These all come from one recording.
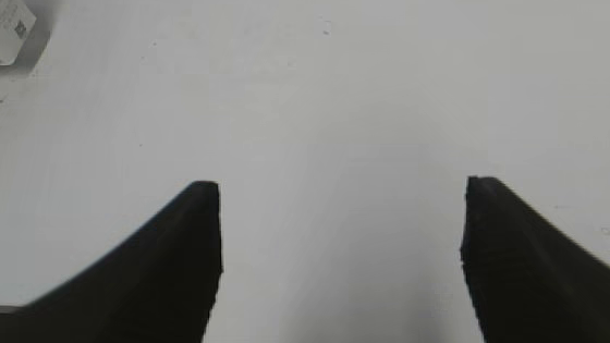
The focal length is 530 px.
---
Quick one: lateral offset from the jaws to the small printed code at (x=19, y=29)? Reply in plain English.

0.251 metres to the left, roughly.

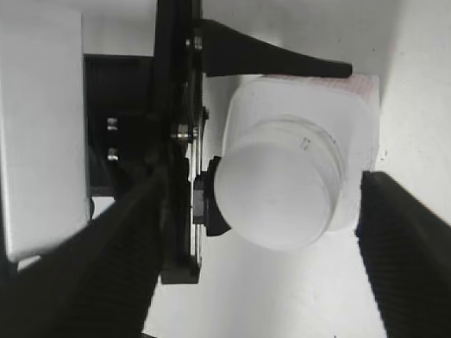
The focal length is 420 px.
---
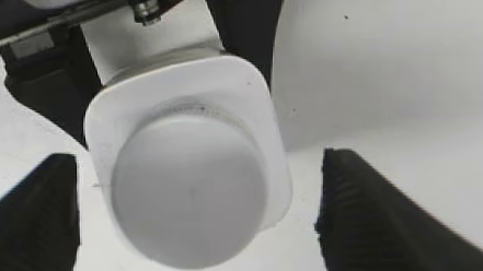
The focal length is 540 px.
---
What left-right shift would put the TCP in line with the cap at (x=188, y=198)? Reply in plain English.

Something like 0.003 metres to the left.

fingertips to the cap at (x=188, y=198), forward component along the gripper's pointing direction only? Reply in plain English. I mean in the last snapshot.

Estimated 0.008 metres.

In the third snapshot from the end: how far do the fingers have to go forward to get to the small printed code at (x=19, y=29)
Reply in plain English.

0.318 metres.

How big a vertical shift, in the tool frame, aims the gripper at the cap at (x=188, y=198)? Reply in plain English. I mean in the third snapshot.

That's 0.008 metres down, gripper frame.

